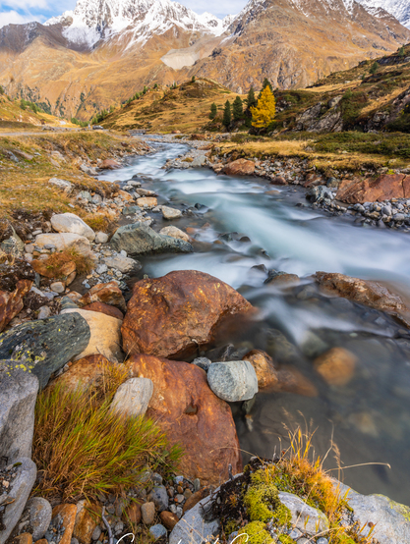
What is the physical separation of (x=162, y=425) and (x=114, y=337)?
2075mm

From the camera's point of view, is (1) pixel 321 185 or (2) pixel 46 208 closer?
(2) pixel 46 208

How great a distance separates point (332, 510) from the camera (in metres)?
2.16

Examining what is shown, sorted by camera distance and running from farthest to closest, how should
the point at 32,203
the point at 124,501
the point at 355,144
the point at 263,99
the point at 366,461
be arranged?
1. the point at 263,99
2. the point at 355,144
3. the point at 32,203
4. the point at 366,461
5. the point at 124,501

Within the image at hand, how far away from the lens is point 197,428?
3.92 m

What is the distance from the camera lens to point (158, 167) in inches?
1089

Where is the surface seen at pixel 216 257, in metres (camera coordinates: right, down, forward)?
(0.46, -0.58, 10.44)

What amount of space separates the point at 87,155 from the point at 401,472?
28.2 meters

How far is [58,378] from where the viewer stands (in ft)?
11.7

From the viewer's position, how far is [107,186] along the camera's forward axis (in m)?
14.3

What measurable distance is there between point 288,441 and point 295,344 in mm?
2656

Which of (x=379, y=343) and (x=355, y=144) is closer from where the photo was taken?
(x=379, y=343)

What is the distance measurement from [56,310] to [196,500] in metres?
4.10

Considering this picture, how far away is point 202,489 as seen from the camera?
126 inches

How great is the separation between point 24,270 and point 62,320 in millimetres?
2508

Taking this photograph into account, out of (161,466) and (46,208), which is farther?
(46,208)

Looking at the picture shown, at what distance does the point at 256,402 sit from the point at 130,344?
8.83 ft

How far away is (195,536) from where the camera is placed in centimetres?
225

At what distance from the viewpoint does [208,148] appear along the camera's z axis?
39752 mm

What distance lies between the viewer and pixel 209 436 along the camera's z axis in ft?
12.9

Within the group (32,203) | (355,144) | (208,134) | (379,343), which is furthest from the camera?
(208,134)

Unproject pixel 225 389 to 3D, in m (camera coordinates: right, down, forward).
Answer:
(0.35, 2.02, 4.50)

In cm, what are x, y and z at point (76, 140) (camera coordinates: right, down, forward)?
(-1207, -1228, 2378)
